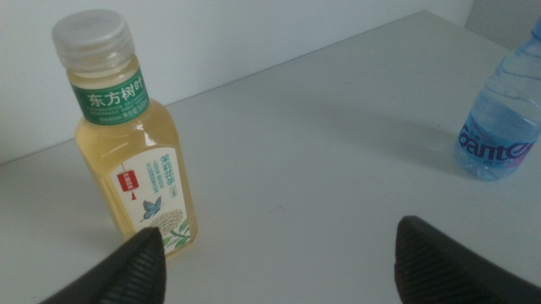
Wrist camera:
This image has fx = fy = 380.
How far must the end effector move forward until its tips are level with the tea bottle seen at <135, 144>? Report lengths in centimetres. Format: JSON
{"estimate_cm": 13.2}
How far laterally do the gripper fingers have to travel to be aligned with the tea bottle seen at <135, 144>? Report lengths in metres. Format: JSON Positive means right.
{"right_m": -0.091}
